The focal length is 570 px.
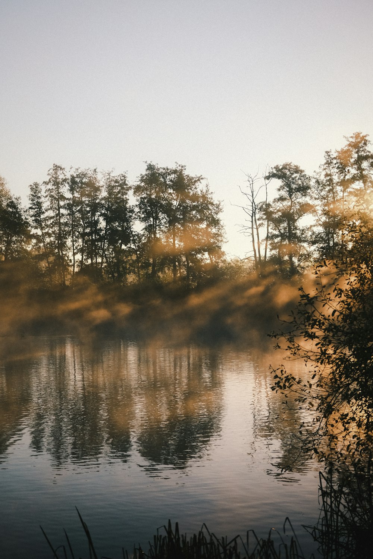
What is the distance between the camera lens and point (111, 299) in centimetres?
6788

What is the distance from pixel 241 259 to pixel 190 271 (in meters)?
8.70

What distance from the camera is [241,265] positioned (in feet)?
215

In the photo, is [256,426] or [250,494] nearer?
[250,494]

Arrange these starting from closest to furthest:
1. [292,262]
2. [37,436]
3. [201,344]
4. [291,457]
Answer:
1. [291,457]
2. [37,436]
3. [201,344]
4. [292,262]

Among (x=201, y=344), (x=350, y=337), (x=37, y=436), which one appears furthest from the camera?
(x=201, y=344)

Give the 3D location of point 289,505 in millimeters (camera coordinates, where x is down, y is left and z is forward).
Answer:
(4308, -1964, 10898)

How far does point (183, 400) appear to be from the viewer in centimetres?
2270

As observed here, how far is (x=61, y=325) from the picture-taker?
67250 mm

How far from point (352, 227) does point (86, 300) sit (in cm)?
5956

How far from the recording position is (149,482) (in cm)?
1241

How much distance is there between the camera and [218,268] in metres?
66.2

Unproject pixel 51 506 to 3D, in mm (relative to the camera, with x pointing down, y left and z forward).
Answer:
(4416, 2619, 11117)

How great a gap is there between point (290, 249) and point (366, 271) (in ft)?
164

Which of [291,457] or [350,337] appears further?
[291,457]

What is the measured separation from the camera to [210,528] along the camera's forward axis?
32.5ft

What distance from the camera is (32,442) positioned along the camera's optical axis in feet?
53.3

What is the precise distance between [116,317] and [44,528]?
55.8 m

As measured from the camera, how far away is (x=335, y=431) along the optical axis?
16.4 m

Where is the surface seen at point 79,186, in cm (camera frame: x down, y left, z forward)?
(-1191, 1373, 7356)

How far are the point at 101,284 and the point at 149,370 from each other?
129ft

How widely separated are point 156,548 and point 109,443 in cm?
931
